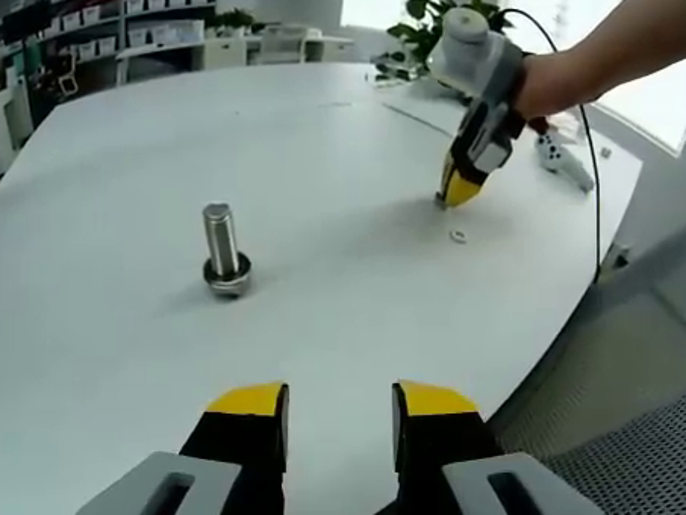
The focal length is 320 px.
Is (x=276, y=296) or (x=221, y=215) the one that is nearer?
(x=221, y=215)

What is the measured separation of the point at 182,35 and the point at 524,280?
139.28 inches

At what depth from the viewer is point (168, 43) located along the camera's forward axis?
7.348 feet

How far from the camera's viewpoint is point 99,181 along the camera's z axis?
0.327m

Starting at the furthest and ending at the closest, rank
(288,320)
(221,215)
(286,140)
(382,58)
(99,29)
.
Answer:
(99,29) > (382,58) > (286,140) > (288,320) > (221,215)

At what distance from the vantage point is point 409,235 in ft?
1.020

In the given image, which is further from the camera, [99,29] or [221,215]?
[99,29]

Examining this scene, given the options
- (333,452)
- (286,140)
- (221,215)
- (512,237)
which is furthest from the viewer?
(286,140)

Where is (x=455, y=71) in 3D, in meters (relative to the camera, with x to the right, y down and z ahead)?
(0.097, -0.156, 0.228)

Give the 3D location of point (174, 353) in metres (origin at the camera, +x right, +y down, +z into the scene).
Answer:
(-0.110, 0.065, 0.184)

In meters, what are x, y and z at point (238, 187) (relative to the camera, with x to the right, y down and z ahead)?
(-0.118, -0.079, 0.343)

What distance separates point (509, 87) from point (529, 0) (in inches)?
128.45

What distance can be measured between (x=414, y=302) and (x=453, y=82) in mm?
192

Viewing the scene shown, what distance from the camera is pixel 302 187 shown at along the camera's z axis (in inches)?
13.95

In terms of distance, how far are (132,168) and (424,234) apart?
381mm

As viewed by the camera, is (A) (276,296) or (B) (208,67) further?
(B) (208,67)

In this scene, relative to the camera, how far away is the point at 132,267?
0.762ft

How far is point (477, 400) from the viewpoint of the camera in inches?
7.29

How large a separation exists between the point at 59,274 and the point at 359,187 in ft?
1.107

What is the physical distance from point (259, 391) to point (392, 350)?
12.8 cm

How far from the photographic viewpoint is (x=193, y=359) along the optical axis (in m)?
0.184

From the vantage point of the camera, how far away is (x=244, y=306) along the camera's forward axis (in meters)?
0.223

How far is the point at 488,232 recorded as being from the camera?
0.333 metres
